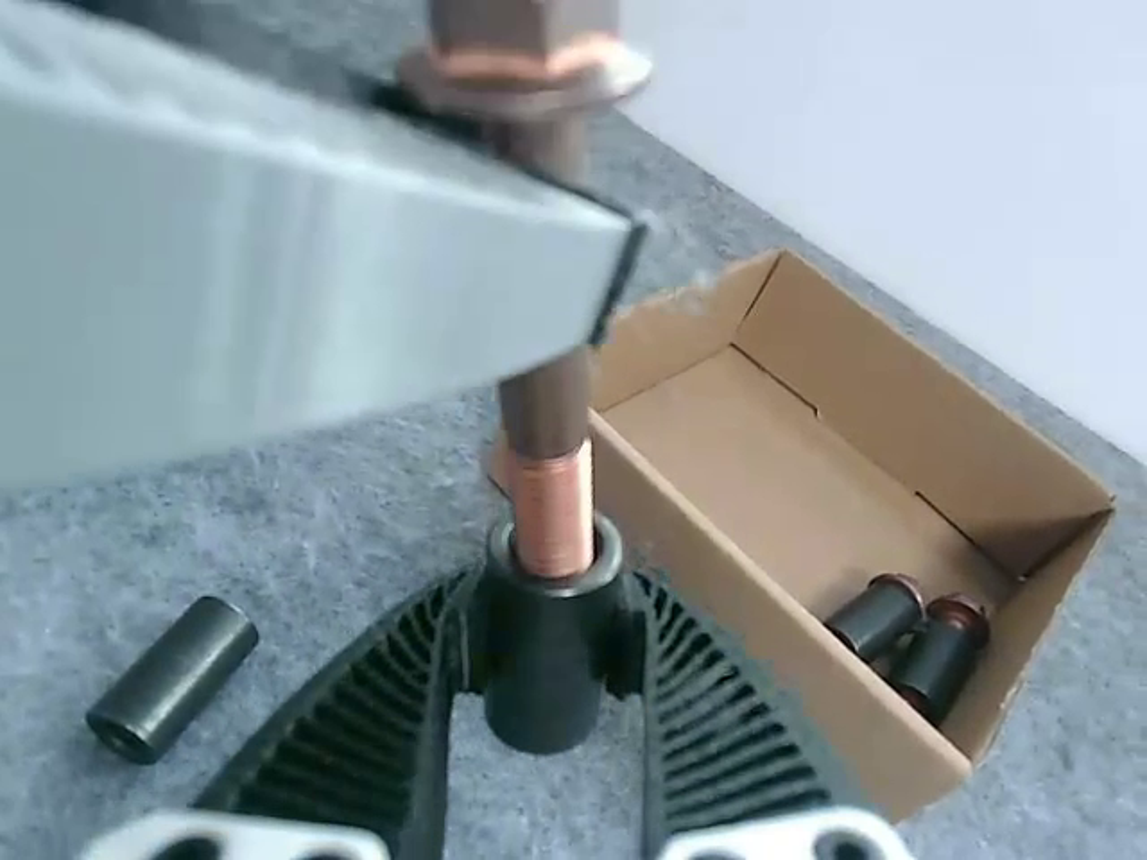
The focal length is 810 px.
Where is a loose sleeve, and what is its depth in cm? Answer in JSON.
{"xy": [171, 678], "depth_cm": 17.7}
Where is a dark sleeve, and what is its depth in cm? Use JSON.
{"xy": [540, 672], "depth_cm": 11.4}
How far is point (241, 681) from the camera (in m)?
0.194
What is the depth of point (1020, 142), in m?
0.390
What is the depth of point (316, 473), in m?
0.243
